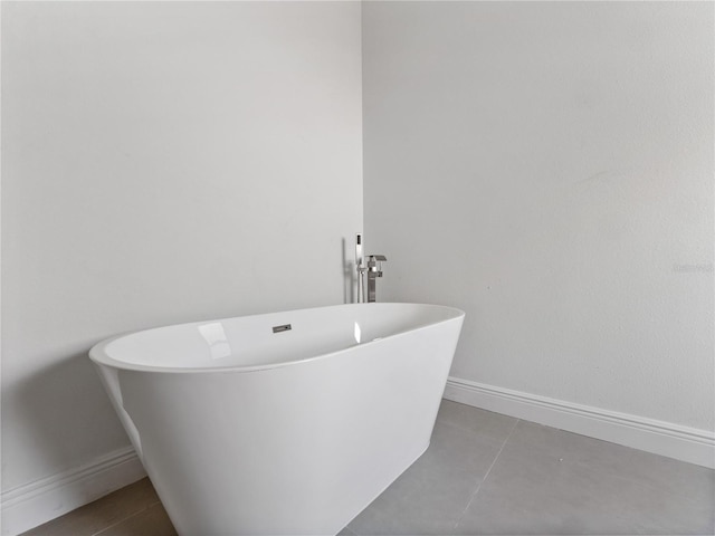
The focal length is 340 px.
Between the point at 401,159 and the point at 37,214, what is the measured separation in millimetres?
1597

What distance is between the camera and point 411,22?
1891 mm

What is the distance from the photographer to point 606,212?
1.35 metres

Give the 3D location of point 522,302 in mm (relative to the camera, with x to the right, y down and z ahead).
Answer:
(752, 155, 1563)

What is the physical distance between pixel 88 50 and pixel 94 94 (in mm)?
132

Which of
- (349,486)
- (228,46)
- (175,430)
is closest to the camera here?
(175,430)

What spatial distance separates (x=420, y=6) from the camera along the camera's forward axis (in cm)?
185

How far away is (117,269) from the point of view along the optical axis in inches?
44.5

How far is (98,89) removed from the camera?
1086mm

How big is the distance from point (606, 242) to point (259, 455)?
1434 millimetres

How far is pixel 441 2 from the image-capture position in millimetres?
1774

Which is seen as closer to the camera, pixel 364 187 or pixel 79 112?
pixel 79 112

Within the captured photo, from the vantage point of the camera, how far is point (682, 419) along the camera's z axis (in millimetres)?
1238

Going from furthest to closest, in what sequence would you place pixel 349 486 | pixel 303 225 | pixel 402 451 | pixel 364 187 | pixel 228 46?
pixel 364 187, pixel 303 225, pixel 228 46, pixel 402 451, pixel 349 486

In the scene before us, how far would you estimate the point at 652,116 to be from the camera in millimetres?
1259

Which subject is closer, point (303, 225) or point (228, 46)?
point (228, 46)

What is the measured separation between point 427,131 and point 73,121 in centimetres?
151

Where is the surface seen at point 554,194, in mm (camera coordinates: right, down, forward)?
(845, -313, 1468)

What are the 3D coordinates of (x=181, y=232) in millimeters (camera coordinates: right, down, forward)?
(-664, -133, 1293)

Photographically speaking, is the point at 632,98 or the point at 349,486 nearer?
the point at 349,486

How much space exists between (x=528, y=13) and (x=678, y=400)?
5.50ft

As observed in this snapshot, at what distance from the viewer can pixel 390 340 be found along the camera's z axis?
961 millimetres

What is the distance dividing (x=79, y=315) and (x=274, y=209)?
0.85 meters
